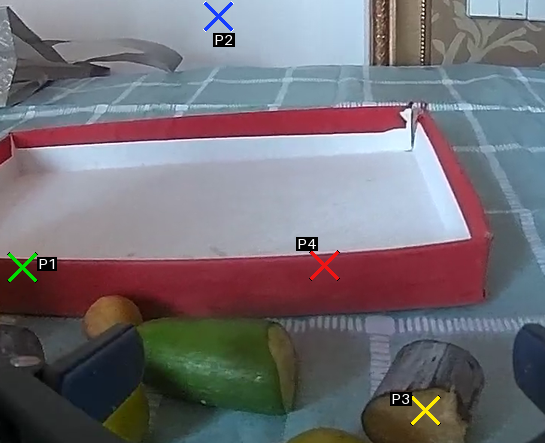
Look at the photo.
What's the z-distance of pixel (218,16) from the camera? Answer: approximately 82.4 cm
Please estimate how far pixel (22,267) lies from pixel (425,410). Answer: approximately 18.4 cm
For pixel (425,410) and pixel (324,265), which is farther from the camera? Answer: pixel (324,265)
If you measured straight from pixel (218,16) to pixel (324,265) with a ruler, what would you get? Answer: approximately 68.9 cm
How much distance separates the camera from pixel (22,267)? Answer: approximately 24.1 cm
